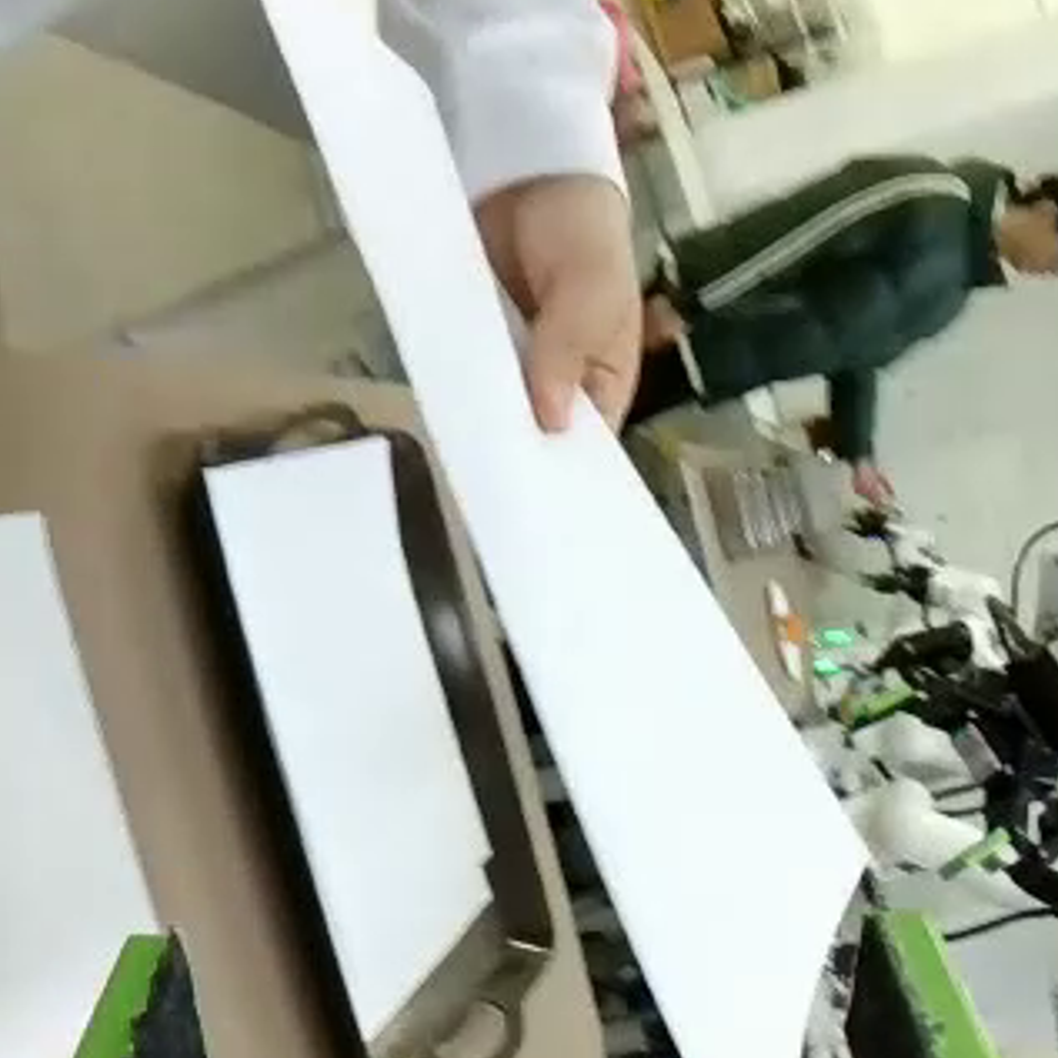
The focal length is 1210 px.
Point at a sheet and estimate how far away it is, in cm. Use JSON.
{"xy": [308, 522], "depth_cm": 69.1}
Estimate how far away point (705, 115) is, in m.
3.997
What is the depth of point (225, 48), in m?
2.579
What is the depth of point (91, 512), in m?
0.528
